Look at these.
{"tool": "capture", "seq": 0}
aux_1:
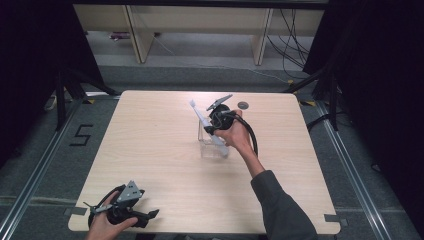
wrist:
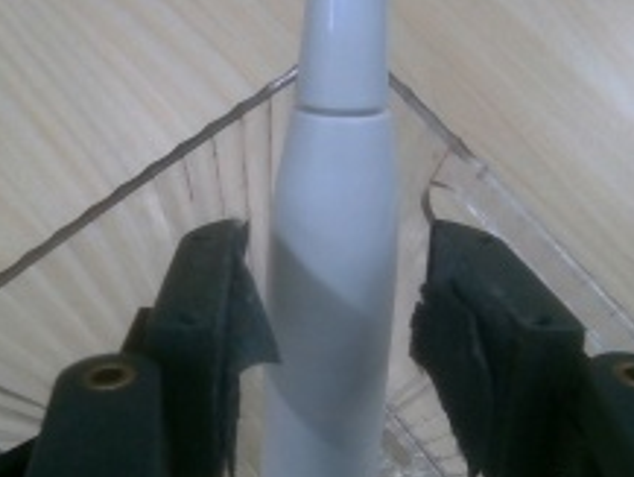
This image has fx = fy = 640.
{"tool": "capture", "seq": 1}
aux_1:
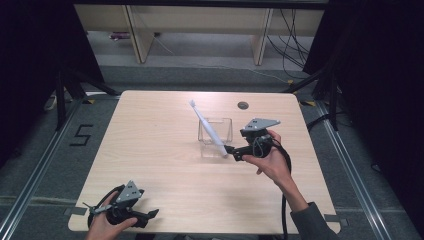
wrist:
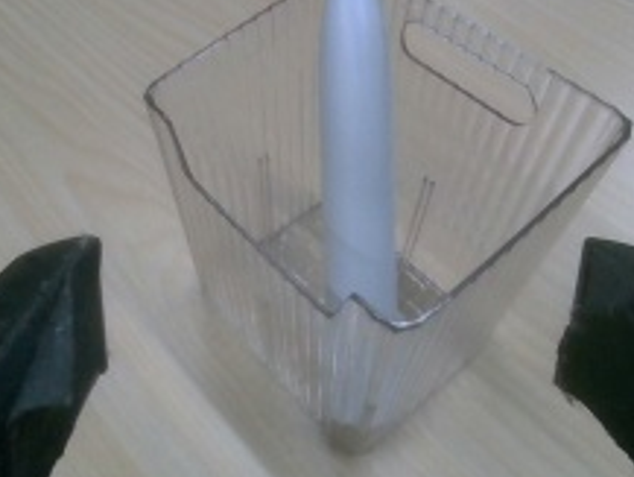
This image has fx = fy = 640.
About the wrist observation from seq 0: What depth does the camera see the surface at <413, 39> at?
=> Around 24.6 cm.
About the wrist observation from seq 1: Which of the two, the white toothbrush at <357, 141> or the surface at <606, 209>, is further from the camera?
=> Farther: the surface at <606, 209>
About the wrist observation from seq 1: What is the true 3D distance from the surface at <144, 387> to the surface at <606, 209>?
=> They're about 22.1 cm apart.
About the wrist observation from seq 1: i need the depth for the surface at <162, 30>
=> Roughly 36.9 cm from the viewpoint.
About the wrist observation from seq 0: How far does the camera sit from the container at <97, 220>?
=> Around 21.1 cm.
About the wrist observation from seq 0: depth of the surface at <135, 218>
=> Approximately 21.3 cm.
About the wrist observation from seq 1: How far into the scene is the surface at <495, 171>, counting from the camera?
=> About 21.4 cm from the camera.
